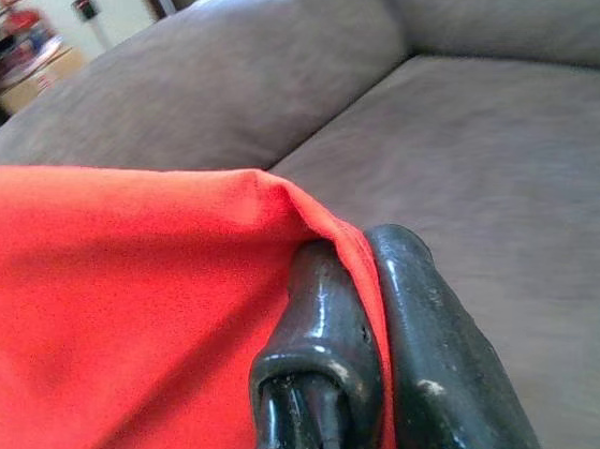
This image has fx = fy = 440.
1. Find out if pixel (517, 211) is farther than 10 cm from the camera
yes
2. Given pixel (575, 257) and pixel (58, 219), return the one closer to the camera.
pixel (58, 219)
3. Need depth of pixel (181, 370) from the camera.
10.0 cm
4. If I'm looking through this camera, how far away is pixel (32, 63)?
117.4 cm
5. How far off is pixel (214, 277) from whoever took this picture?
8.9 cm
